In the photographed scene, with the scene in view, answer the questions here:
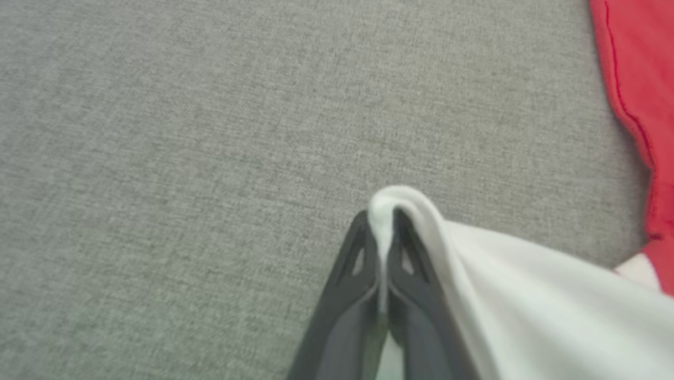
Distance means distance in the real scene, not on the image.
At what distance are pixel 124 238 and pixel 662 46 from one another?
0.225 meters

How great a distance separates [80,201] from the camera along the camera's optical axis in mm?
120

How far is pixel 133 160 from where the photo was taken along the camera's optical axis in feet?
0.420

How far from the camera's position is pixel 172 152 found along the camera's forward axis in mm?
130

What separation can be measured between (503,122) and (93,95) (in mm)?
141

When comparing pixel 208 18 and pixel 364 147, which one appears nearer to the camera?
pixel 364 147

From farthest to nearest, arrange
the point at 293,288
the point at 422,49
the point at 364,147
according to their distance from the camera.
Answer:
the point at 422,49, the point at 364,147, the point at 293,288

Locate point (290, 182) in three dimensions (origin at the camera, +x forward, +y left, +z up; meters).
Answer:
(0.124, 0.014, 0.002)

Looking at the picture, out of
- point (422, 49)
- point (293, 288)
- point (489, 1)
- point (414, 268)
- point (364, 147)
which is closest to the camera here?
point (414, 268)

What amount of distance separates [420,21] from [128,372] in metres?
0.161

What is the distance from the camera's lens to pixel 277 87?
0.481 ft

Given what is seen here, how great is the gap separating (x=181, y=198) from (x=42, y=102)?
6.6 cm

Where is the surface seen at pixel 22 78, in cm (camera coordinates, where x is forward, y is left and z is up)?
(14.8, 11.0, 3.9)

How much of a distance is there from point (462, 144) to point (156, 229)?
97 millimetres

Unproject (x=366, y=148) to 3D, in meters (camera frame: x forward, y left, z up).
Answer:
(0.132, -0.010, 0.013)

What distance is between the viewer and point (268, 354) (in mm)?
98

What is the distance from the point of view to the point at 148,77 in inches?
5.84

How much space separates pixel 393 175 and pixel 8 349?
10.8cm

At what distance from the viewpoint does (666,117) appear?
0.463 feet

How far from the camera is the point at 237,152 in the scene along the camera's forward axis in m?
0.130

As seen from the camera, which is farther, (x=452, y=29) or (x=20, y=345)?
(x=452, y=29)

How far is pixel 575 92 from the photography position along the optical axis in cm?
15.0

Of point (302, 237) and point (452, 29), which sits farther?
point (452, 29)
